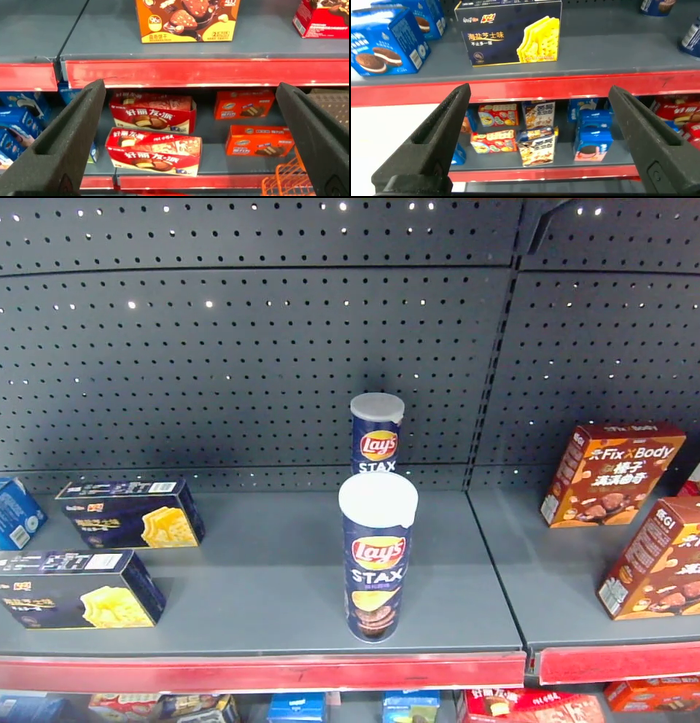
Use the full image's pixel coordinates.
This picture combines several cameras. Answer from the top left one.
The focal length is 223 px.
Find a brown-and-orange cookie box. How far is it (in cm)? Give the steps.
Position in the image: (188, 6)
Edges: (136, 6), (238, 6)
Size in the image = 238 - 136 = 102 px
True size ~ 12.8 cm
Distance = focal length * true size / size in the image = 223 * 12.8 / 102 = 28.0 cm
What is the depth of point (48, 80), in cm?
29.9
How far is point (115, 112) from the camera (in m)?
0.624
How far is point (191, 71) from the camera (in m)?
0.302
